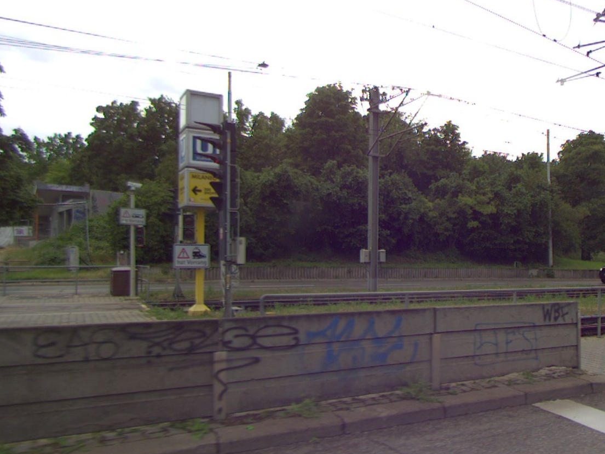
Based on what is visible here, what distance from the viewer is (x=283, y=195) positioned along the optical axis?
30567 mm

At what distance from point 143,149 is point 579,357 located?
170 feet

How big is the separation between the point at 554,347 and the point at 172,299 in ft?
37.1

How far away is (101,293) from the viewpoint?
17.2m

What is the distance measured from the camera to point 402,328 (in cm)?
511

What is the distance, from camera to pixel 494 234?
1400 inches

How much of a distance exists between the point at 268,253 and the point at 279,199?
9.86 feet

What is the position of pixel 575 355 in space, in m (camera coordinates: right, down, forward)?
(3.22, 1.46, 5.93)

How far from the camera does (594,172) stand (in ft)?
164

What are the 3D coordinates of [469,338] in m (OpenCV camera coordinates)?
(1.74, 1.12, 5.39)

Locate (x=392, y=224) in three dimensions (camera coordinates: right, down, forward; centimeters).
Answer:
(579, -19, 3409)

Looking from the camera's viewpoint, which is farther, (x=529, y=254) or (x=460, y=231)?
(x=529, y=254)

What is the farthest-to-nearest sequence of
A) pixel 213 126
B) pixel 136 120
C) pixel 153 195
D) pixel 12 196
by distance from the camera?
1. pixel 136 120
2. pixel 12 196
3. pixel 153 195
4. pixel 213 126

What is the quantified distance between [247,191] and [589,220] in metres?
36.2

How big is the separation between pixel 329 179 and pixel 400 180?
560 cm

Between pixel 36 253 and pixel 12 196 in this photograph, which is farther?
pixel 36 253

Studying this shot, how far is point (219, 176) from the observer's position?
10.3 metres

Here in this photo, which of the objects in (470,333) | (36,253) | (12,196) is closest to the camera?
(470,333)

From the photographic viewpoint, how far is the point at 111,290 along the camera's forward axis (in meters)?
18.0

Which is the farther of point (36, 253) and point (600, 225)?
point (600, 225)

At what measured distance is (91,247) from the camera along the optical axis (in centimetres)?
3555

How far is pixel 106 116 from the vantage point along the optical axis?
174 feet

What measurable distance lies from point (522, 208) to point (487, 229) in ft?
9.96
